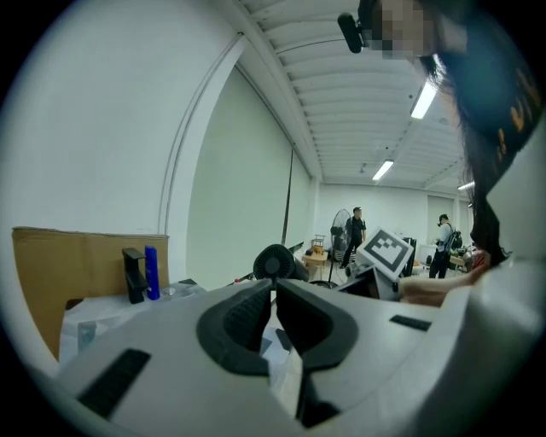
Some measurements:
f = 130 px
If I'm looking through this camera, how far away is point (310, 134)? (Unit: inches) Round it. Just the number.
87
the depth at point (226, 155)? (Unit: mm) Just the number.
916
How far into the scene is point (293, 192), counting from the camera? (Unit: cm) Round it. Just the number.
240
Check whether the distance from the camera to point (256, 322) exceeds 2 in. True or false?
true
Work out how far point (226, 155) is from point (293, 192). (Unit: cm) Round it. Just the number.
166
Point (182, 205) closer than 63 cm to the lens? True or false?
true
